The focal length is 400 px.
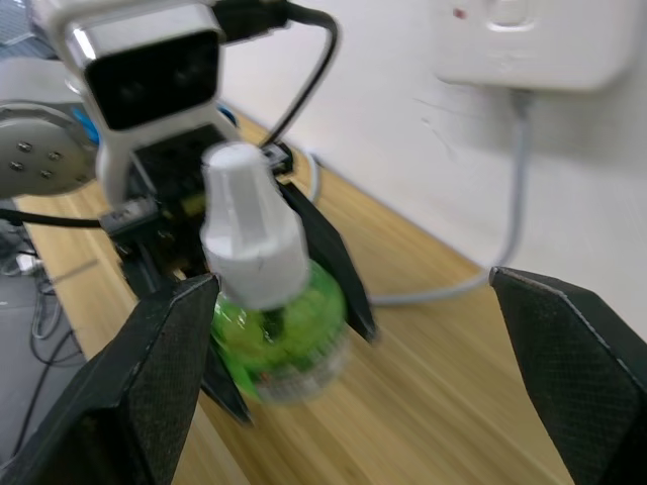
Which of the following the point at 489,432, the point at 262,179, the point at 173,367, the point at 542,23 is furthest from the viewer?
the point at 489,432

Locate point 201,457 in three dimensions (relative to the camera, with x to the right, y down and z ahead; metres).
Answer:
(-0.086, 0.152, 0.278)

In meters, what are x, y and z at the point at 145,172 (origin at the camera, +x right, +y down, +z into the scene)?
(-0.066, -0.026, 0.146)

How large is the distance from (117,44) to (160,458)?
10.4 centimetres

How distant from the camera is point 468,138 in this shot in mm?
310

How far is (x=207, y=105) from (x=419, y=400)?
24.0cm

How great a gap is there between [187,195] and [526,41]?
0.189m

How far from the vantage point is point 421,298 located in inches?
13.25

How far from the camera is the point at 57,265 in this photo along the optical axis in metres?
0.423

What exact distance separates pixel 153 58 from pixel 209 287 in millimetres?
74

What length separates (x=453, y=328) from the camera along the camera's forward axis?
0.316m

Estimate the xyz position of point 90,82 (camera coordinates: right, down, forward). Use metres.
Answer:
(-0.067, -0.046, 0.112)

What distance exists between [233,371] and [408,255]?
0.892 feet

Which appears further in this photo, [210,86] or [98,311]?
[98,311]

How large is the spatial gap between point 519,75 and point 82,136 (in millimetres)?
238

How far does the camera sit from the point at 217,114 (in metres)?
0.164

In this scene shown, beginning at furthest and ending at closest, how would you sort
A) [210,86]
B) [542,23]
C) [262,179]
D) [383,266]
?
[383,266] → [542,23] → [210,86] → [262,179]

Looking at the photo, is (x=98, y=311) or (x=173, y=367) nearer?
(x=173, y=367)

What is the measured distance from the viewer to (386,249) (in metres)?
0.382

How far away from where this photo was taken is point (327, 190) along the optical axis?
449mm

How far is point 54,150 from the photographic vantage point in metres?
0.201

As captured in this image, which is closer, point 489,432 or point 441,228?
point 489,432

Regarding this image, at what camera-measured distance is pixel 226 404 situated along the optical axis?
0.126 metres
